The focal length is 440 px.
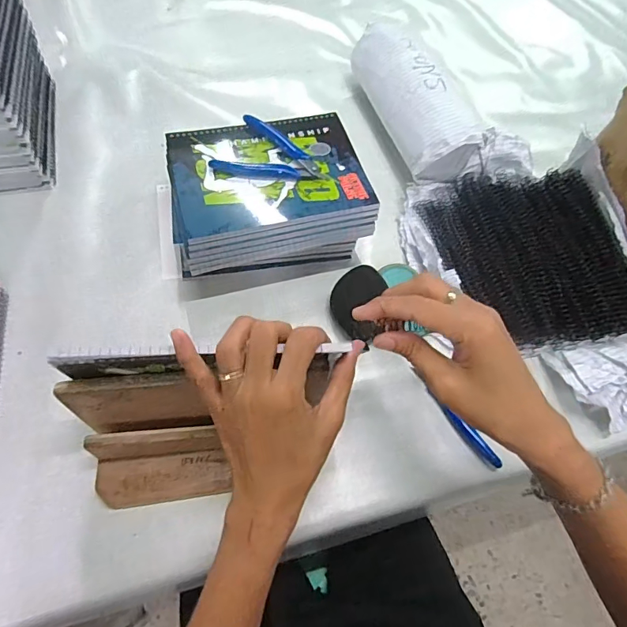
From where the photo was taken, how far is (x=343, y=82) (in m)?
0.685

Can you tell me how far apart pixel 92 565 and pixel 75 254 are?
0.316 meters

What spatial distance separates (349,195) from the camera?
1.518 feet

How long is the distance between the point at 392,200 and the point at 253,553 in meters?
0.444

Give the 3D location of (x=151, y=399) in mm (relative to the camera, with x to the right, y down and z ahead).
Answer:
(-122, 64, 334)

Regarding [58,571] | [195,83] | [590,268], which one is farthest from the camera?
[195,83]

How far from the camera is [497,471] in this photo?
1.388 feet

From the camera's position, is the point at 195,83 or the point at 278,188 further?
the point at 195,83

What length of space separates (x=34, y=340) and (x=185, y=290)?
0.507 ft

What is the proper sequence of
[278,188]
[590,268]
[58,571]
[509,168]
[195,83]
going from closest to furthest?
1. [58,571]
2. [278,188]
3. [590,268]
4. [509,168]
5. [195,83]

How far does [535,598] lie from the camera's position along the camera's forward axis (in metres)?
1.042

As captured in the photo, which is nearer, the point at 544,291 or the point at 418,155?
the point at 544,291

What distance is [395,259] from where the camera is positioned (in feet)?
1.776

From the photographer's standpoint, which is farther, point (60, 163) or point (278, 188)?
point (60, 163)

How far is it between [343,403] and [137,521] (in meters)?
0.212

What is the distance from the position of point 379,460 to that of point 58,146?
1.783 feet

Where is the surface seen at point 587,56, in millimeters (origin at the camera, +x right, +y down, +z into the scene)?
(499, -469, 810)

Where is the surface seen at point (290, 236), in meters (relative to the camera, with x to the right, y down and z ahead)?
(-0.023, -0.080, 0.460)

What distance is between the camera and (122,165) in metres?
0.564

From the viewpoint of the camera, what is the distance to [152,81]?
63.0 centimetres

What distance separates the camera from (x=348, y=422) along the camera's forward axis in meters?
0.442

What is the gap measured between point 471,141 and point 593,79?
35.7 cm

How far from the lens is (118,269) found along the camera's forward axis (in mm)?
494
